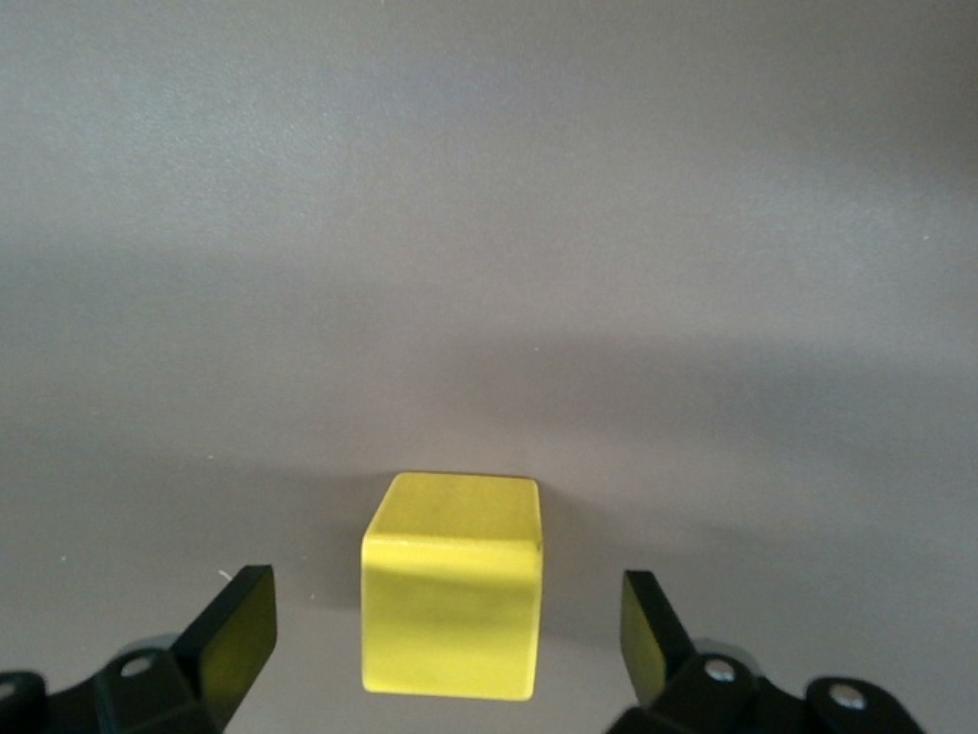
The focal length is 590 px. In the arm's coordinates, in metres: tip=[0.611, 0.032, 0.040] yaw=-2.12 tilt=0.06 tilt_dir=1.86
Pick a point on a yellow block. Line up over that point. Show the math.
Yellow block: at (453, 586)
Spot straight below the gripper: (453, 584)
Error right in the picture ≈ 0.000 m
Error up in the picture ≈ 0.002 m
Picture right, in the arm's axes = (cos(yaw), sin(yaw)) = (cos(-2.12), sin(-2.12)) = (-0.522, -0.853)
Picture up, in the arm's axes = (-sin(yaw), cos(yaw)) = (0.853, -0.522)
Move = error right × picture right + error up × picture up = 0.000 × (-0.522, -0.853) + 0.002 × (0.853, -0.522) = (0.002, -0.001) m
New position = tip + move = (0.611, 0.032) + (0.002, -0.001) = (0.613, 0.031) m
Length of the move = √(0.002² + (-0.001)²) = 0.002 m
Already lined up (within 0.02 m)? 0.002 < 0.02, so yes
